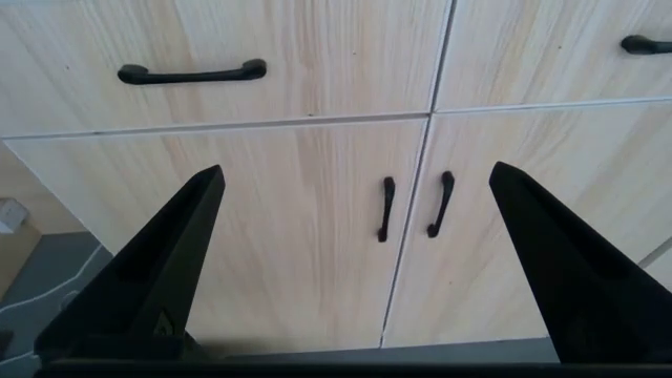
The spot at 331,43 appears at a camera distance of 32 cm.
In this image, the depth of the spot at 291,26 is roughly 30 cm.
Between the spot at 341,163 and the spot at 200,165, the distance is 18 cm.
